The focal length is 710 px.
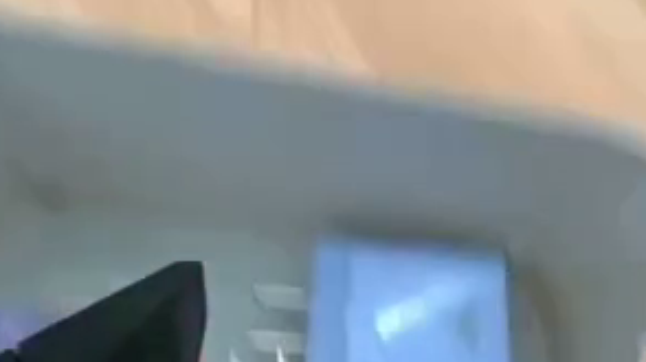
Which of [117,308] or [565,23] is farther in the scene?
[565,23]

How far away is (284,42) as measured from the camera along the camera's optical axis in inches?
10.92

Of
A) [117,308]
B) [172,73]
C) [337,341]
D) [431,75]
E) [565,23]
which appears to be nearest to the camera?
[117,308]

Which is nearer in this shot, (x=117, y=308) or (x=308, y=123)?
(x=117, y=308)

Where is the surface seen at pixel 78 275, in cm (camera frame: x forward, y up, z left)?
(22.0, -2.9, 7.4)

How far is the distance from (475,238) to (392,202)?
0.03 m

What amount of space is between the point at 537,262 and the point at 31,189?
0.16m

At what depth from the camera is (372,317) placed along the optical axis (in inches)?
7.73

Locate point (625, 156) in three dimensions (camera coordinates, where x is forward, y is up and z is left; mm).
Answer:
(171, 6, -74)

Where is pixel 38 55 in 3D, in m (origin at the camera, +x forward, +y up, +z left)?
(0.174, 0.030, 0.068)

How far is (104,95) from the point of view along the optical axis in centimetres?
18.3

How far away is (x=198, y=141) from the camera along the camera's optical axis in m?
0.20

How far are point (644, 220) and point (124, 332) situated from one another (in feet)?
0.45

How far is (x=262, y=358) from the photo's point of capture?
0.21 metres

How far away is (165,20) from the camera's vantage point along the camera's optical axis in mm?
276

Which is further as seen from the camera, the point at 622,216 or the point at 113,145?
the point at 113,145

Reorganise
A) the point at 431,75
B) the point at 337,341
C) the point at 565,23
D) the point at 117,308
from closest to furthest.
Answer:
1. the point at 117,308
2. the point at 337,341
3. the point at 431,75
4. the point at 565,23

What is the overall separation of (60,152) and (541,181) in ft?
0.44

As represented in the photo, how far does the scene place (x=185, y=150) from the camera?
20.0 centimetres

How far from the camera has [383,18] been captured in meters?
0.29

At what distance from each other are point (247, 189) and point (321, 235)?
31 mm

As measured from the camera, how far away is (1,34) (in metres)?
0.17

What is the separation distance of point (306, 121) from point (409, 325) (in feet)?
0.21
